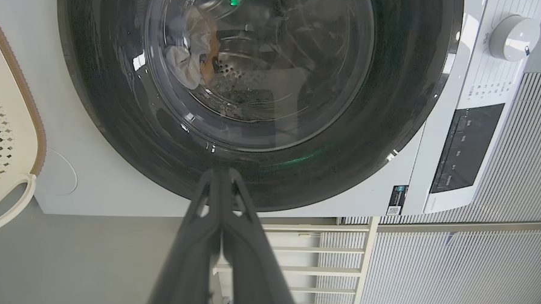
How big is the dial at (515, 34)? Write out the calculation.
Physical span ≈ 5.1 cm
Opposite edges: (509, 60), (520, 16)
Span in the image = √((520 - 509)² + (60 - 16)²) = 45 px
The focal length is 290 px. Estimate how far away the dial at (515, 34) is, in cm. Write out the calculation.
Distance from the camera = focal length × physical span / span in the image = 290 × 5.1 / 45 = 32.9 cm
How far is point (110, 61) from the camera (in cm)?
37.0
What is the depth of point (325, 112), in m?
0.412
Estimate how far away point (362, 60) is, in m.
0.375
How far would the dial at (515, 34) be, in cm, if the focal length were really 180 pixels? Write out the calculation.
Distance from the camera = focal length × physical span / span in the image = 180 × 5.1 / 45 = 20.4 cm
